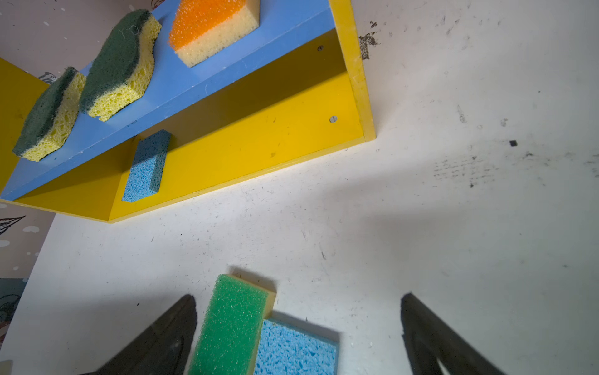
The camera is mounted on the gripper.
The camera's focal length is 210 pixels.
In image terms, is the blue sponge at [144, 178] left of the end effector? Yes or no?
yes
In image terms, is the orange sponge at [211, 24] left of the end effector? Yes or no?
yes
In image terms, is the bright green sponge at [240, 306] left of the end effector? Yes or no?
yes
